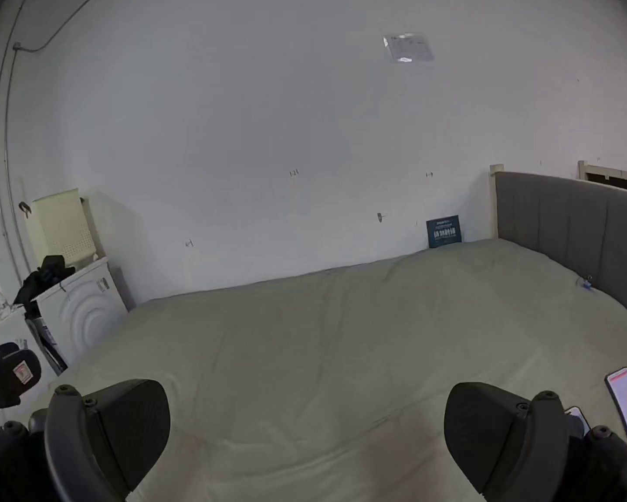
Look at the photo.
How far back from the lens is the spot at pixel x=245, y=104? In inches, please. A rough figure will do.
Around 39 in.
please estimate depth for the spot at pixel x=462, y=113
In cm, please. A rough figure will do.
Approximately 92 cm.
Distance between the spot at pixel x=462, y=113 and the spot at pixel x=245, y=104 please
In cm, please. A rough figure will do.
About 102 cm, straight-line.
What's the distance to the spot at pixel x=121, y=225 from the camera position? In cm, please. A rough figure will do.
Estimated at 121 cm.
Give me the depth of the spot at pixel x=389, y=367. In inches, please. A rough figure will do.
19 in, roughly.
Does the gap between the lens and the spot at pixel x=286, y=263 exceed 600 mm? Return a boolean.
True
